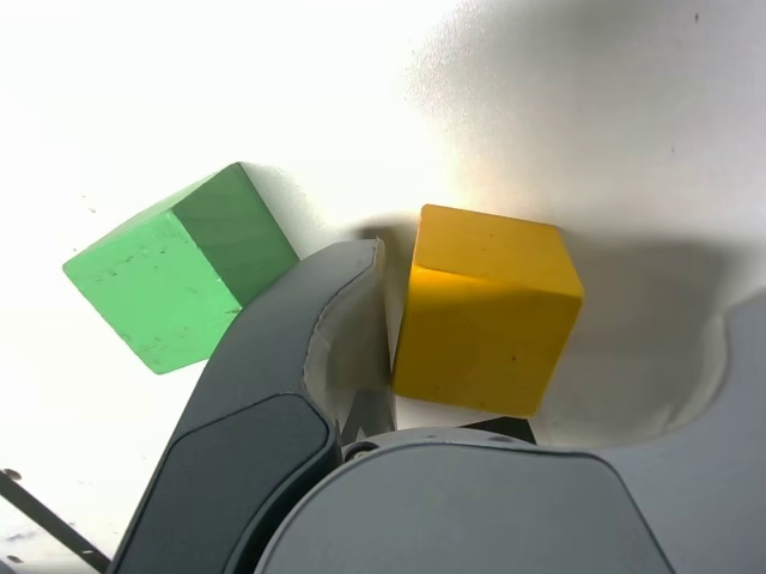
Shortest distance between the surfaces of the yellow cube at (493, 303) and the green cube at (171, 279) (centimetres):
3.7 centimeters
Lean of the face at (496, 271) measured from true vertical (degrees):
1 degree
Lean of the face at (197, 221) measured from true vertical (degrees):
0 degrees
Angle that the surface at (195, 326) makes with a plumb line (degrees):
89 degrees
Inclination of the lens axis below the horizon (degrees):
58 degrees
